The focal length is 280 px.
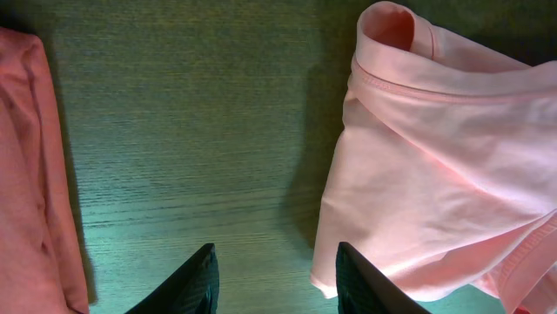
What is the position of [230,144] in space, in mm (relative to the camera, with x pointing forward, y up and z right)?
(194, 9, -34)

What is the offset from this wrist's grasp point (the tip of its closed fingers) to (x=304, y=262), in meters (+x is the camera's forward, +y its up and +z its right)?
(0.154, -0.058, 0.023)

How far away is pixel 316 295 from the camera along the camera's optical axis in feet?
0.884

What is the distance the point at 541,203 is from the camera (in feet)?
0.575

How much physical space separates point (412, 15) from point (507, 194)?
12.1cm

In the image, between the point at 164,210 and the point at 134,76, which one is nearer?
the point at 134,76

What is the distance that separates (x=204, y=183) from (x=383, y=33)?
0.154m

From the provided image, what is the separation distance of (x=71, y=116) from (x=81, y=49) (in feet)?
0.138

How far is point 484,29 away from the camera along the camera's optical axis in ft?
0.603

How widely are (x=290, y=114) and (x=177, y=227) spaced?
12.2cm

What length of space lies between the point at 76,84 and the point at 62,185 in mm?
69

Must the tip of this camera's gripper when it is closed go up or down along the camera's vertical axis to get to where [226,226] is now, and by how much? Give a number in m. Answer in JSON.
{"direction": "down", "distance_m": 0.020}

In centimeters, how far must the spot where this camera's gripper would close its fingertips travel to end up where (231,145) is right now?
11.3

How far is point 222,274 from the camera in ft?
0.797

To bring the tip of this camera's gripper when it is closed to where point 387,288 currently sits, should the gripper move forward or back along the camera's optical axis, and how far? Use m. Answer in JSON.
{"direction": "back", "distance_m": 0.031}

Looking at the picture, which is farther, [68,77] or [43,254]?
[43,254]

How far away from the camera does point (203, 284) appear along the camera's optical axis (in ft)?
0.253

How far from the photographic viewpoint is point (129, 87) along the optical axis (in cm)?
17.1

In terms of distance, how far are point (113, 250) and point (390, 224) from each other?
20.6 cm

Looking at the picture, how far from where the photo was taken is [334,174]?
0.185 metres

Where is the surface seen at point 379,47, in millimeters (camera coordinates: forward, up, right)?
(149, 58, 52)

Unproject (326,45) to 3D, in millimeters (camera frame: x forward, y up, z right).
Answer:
(176, 69, 29)

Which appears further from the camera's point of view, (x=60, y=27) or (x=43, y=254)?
(x=43, y=254)

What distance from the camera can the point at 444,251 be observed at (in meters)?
0.184

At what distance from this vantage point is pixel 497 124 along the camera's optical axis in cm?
15.6
